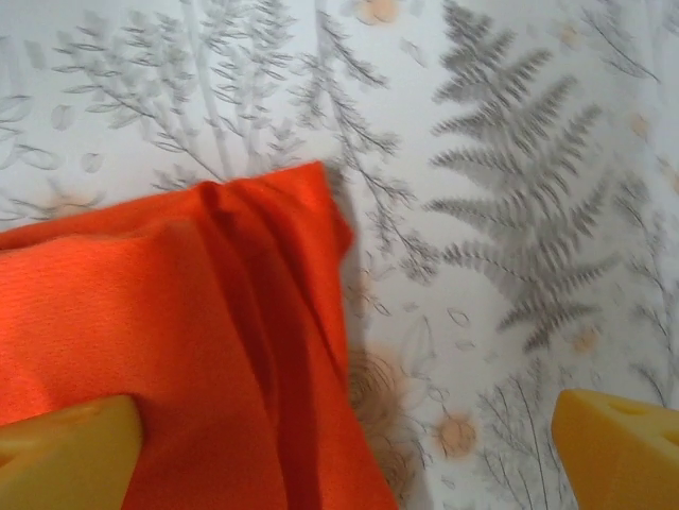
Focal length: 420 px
How far from the tips of my gripper is the orange cloth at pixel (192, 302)?
A: 43 mm
B: 25 mm
C: 123 mm
D: 73 mm
-> A
